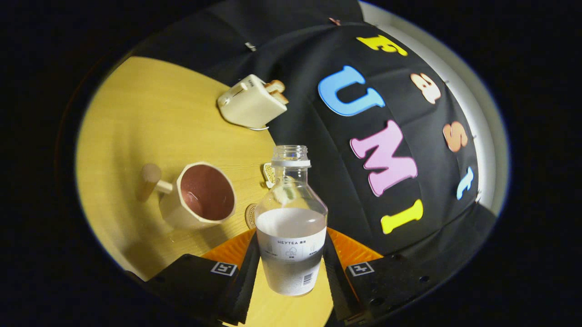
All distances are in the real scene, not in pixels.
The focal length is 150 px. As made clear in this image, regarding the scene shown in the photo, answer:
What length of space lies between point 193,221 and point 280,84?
53.9 cm

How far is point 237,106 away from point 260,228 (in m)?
0.43

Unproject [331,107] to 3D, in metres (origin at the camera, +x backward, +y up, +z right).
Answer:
(-0.685, 0.360, 0.185)

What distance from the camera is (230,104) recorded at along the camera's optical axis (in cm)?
39.6

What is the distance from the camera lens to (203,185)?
16.8 cm

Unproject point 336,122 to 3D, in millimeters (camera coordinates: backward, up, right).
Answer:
(-690, 269, 208)

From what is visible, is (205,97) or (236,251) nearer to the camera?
(236,251)

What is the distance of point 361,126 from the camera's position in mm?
661

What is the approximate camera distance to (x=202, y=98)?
38.3 centimetres

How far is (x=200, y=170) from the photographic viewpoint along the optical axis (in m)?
0.15

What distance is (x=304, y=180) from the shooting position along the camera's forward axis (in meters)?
0.11

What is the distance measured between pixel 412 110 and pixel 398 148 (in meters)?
0.29

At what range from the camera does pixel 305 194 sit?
0.357 feet

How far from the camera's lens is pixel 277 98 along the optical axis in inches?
18.03

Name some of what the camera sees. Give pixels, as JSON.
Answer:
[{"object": "tabletop", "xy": [150, 122]}]

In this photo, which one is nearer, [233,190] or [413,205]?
[233,190]

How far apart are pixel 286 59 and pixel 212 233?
1.05 metres

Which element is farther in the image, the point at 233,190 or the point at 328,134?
the point at 328,134
